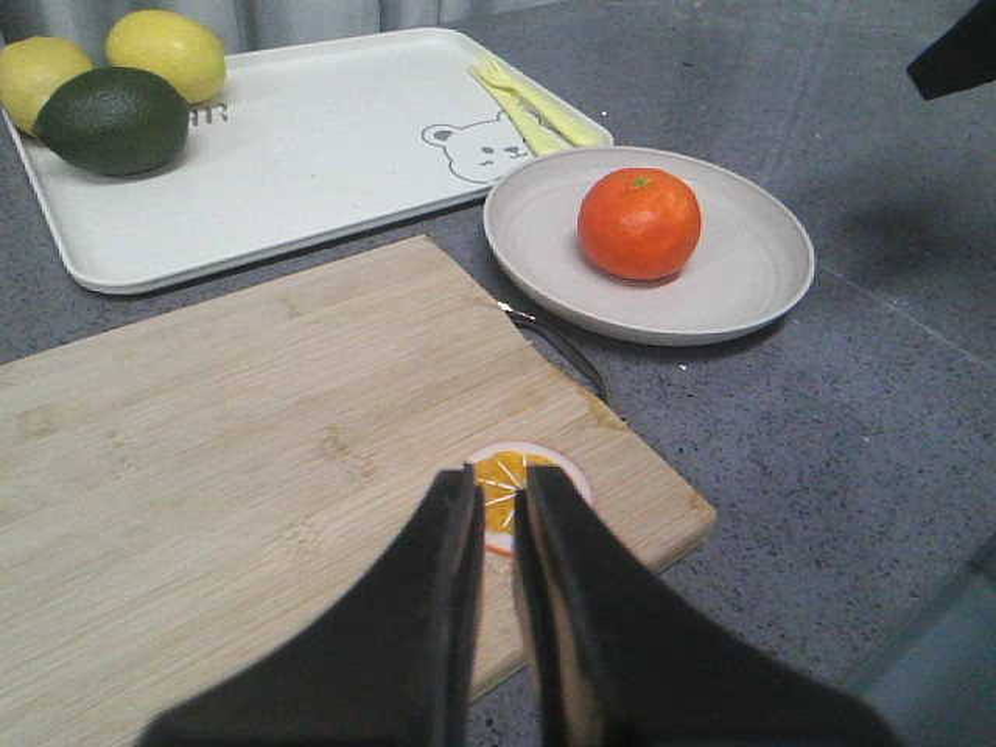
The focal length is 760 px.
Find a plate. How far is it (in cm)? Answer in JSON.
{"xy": [752, 265], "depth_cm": 48.2}
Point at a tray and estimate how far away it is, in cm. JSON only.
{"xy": [336, 139], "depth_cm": 56.1}
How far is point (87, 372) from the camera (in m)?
0.35
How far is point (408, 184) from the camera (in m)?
0.52
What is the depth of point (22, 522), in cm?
29.4
